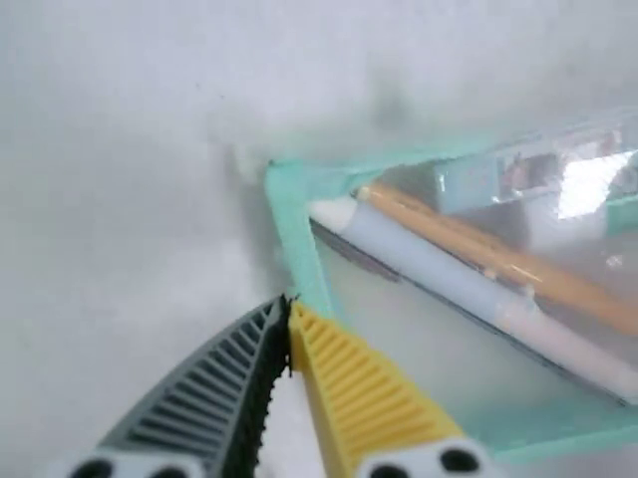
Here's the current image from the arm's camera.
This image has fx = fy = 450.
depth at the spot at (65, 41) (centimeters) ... 14.7
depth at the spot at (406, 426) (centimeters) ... 8.5
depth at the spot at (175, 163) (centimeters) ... 16.1
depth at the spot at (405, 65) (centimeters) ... 15.1
